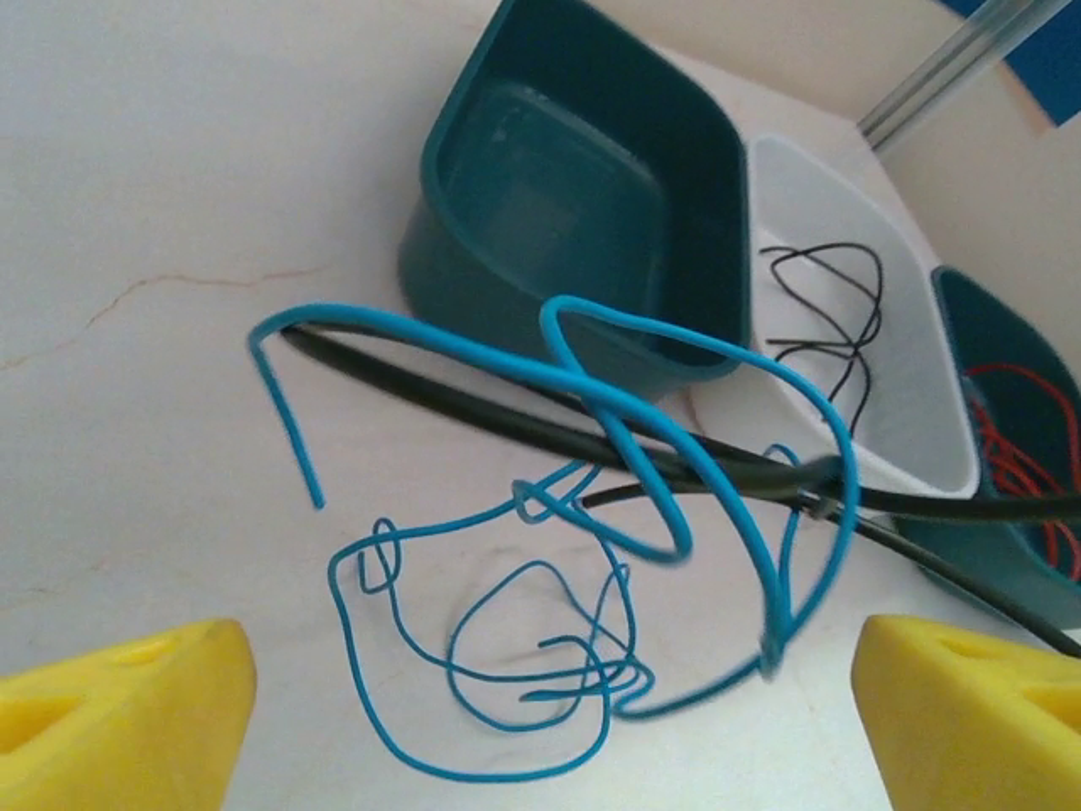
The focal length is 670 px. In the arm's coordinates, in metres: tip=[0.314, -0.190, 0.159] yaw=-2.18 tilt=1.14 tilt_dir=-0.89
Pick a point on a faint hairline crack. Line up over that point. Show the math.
Faint hairline crack: at (9, 364)
Spot straight below the gripper: (308, 762)
Error right in the picture ≈ -0.114 m
Error up in the picture ≈ 0.104 m
Picture right, in the arm's axes = (cos(yaw), sin(yaw)) = (cos(-2.18), sin(-2.18)) = (-0.572, -0.820)
Picture up, in the arm's axes = (-sin(yaw), cos(yaw)) = (0.820, -0.572)
Move = error right · picture right + error up · picture up = -0.114 · (-0.572, -0.820) + 0.104 · (0.820, -0.572) = (0.150, 0.034) m
New position = tip + move = (0.314, -0.190) + (0.150, 0.034) = (0.464, -0.156) m
Distance to move = √(0.150² + 0.034²) = 0.154 m
Lined up to begin with (within 0.02 m)? 0.154 ≥ 0.02, so no
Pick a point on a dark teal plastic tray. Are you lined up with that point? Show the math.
Dark teal plastic tray: at (583, 169)
Spot straight below the gripper: (308, 762)
Error right in the picture ≈ 0.101 m
Error up in the picture ≈ 0.330 m
Picture right, in the arm's axes = (cos(yaw), sin(yaw)) = (cos(-2.18), sin(-2.18)) = (-0.572, -0.820)
Picture up, in the arm's axes = (-sin(yaw), cos(yaw)) = (0.820, -0.572)
Move = error right · picture right + error up · picture up = 0.101 · (-0.572, -0.820) + 0.330 · (0.820, -0.572) = (0.213, -0.272) m
New position = tip + move = (0.314, -0.190) + (0.213, -0.272) = (0.527, -0.462) m
Distance to move = √(0.213² + (-0.272)²) = 0.345 m
Lined up (within 0.02 m)? 0.345 ≥ 0.02, so no
